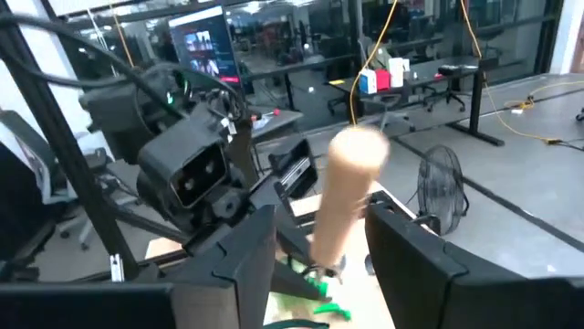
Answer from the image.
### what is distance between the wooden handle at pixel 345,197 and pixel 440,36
5.17 metres

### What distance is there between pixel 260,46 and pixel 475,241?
3.54 metres

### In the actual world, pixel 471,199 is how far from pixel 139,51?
4.04 metres

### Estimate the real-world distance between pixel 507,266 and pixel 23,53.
2.26 metres

